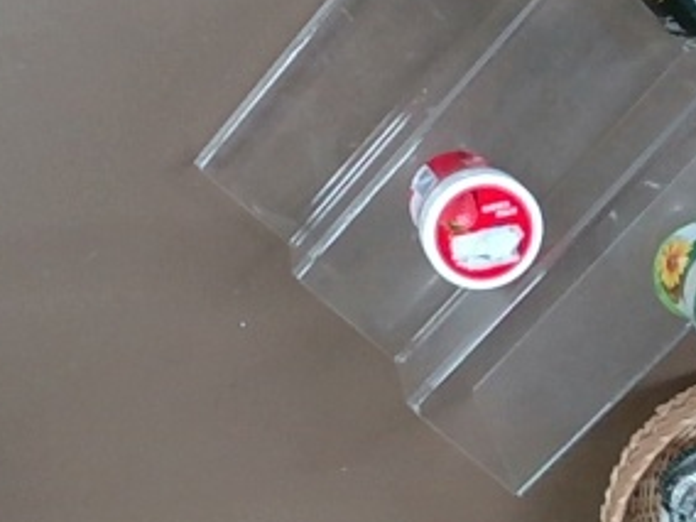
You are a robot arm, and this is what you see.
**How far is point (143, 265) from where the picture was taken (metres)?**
0.609

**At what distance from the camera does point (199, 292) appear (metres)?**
0.616

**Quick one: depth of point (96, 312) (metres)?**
0.615

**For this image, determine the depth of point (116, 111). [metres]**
0.585

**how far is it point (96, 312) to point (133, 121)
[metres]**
0.124

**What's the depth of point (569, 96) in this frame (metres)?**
0.596

